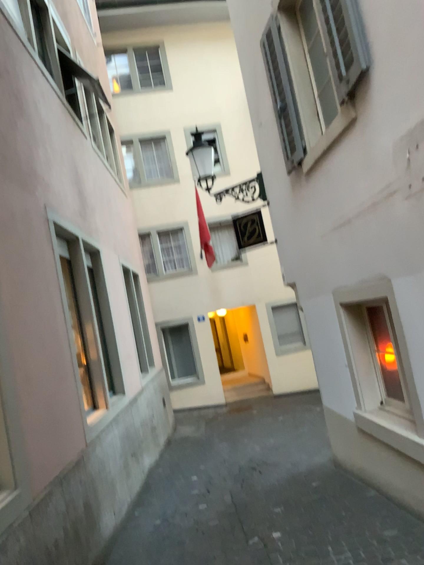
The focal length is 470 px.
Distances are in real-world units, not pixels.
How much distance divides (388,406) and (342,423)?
874 mm

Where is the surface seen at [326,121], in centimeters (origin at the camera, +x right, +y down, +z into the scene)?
(110, -147, 447)

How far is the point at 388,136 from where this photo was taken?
9.90ft

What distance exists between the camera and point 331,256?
14.7 feet

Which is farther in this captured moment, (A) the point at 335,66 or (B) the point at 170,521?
(B) the point at 170,521

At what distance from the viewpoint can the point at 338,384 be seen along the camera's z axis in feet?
16.1

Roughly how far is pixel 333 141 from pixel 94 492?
3712mm

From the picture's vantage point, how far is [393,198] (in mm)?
3121

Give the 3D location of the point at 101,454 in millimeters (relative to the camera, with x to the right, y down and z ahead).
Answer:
(-1077, 1757, 4656)

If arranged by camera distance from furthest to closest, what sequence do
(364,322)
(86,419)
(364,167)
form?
(86,419)
(364,322)
(364,167)

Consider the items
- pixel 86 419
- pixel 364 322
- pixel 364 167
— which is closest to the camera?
pixel 364 167

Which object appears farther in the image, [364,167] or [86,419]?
[86,419]

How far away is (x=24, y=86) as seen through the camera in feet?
15.1

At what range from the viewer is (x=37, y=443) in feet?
10.8

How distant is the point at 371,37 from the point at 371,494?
3656 mm

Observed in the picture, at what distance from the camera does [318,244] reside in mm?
4824

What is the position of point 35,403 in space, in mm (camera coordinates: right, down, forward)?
(-1259, 914, 3387)

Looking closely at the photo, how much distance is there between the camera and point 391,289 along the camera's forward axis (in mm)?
3498

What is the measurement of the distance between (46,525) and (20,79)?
3833mm

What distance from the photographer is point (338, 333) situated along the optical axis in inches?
184

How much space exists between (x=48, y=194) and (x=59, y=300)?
42.0 inches

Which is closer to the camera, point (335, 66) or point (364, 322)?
point (335, 66)

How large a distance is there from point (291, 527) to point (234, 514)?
0.70m
